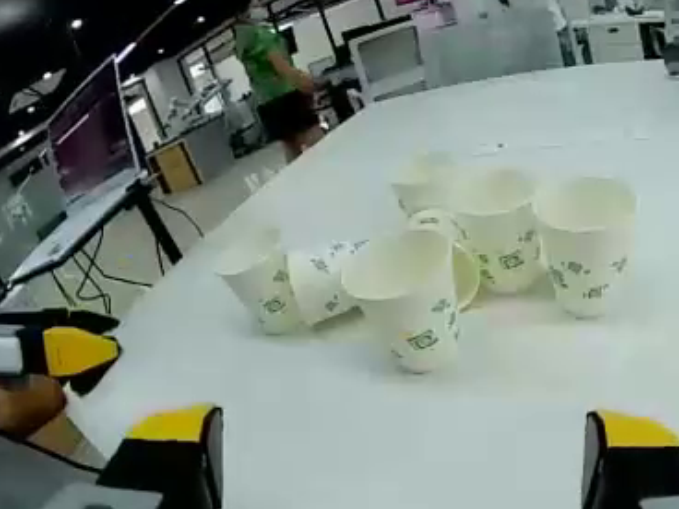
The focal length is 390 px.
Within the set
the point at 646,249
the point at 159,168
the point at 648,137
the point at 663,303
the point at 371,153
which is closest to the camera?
the point at 663,303

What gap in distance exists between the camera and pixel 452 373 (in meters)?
0.25

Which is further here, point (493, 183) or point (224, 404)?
point (224, 404)

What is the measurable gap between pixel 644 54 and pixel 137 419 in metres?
2.96

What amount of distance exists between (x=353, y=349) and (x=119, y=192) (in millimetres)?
534

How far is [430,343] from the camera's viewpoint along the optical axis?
0.24m

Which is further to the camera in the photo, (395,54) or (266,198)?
(395,54)

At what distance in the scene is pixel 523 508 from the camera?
15.3 centimetres

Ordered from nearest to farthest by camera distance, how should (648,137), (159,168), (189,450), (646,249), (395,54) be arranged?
(189,450), (646,249), (648,137), (395,54), (159,168)

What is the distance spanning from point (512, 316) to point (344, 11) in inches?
195.35

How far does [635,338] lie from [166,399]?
40.6 centimetres

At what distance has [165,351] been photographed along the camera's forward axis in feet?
1.37

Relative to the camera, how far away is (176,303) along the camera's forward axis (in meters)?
0.51

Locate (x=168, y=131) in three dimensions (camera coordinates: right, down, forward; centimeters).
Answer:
(-231.9, -155.2, 460.1)

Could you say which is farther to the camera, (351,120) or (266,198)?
(351,120)

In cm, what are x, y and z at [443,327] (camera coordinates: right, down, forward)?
(6.5, 4.7, 23.5)

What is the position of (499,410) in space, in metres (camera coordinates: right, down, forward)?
(0.094, 0.099, 0.210)

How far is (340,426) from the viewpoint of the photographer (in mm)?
250

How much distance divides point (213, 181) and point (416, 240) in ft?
14.86

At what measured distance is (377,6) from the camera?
13.109 ft

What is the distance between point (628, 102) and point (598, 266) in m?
0.54

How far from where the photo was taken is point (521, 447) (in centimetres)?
18.3

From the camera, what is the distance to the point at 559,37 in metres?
0.86
